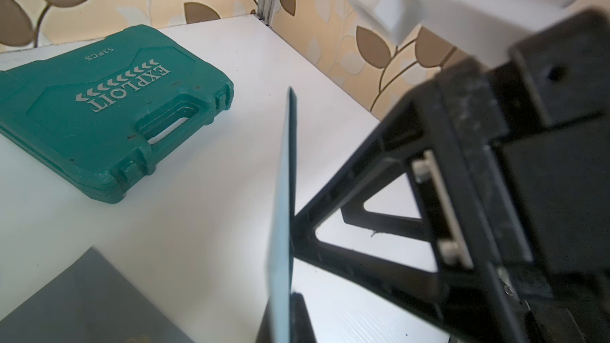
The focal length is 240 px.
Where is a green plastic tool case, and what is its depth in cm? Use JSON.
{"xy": [81, 106], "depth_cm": 27.6}
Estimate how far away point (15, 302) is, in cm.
21.1
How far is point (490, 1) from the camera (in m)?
0.076
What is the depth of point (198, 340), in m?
0.232
